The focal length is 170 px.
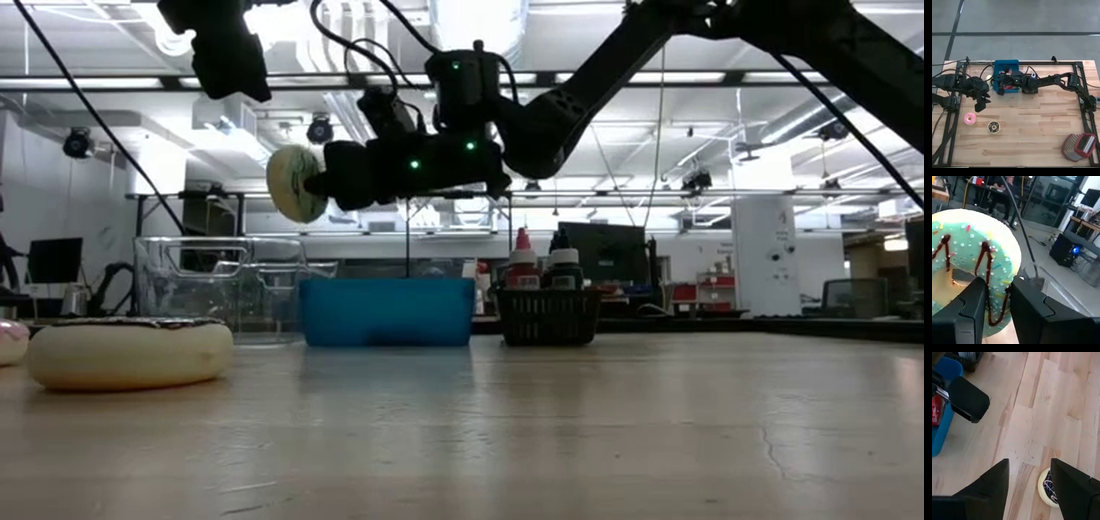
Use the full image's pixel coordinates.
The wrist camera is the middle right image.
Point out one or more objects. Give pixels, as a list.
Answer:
- mint-iced donut (956, 277)

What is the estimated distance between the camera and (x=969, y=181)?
3.471 m

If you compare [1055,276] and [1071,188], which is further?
[1071,188]

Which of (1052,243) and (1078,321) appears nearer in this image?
(1078,321)

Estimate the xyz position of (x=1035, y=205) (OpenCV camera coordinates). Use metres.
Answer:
(0.524, -1.518, 4.912)

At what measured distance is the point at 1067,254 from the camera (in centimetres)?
325.4

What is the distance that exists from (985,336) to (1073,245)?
326.9cm

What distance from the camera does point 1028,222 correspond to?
5.066 meters

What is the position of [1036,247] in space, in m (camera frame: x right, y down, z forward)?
(0.404, -0.271, 3.760)

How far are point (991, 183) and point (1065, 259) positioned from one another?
7.906 feet

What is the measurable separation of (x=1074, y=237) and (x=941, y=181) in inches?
102.96

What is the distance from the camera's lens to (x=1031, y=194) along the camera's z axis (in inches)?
186.37

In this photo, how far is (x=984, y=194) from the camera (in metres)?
4.110

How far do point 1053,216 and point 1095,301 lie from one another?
3175mm

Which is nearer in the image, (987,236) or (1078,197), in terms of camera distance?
(987,236)

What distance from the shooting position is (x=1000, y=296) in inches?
3.84

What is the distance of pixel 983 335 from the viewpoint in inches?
4.20

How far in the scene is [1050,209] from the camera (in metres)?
5.048
